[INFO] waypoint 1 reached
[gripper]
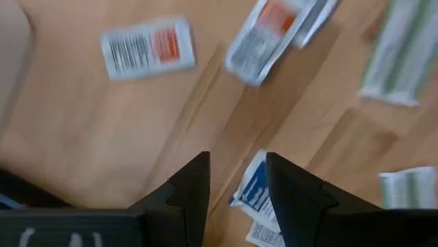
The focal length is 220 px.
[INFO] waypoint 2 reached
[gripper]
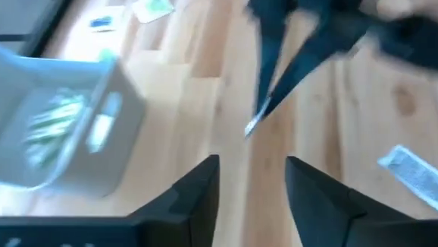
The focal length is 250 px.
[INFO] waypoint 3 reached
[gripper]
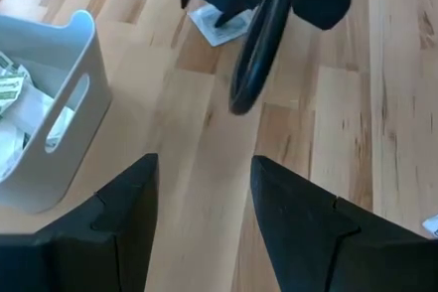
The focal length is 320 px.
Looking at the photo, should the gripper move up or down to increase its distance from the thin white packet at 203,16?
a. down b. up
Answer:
a
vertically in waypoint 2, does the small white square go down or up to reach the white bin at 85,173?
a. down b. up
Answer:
a
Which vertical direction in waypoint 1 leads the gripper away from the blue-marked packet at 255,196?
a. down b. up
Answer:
b
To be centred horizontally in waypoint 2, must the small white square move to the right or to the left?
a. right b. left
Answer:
a
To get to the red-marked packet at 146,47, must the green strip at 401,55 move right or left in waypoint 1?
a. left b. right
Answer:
a
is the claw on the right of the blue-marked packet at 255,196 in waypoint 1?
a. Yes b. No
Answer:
b
